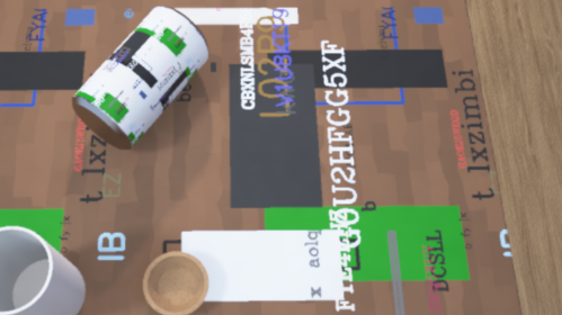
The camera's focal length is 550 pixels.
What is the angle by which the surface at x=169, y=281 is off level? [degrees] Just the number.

0

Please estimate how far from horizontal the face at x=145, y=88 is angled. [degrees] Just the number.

40

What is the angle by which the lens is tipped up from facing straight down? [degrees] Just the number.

25

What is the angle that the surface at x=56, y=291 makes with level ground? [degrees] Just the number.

90

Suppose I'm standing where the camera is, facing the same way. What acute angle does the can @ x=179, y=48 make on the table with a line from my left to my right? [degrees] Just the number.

56

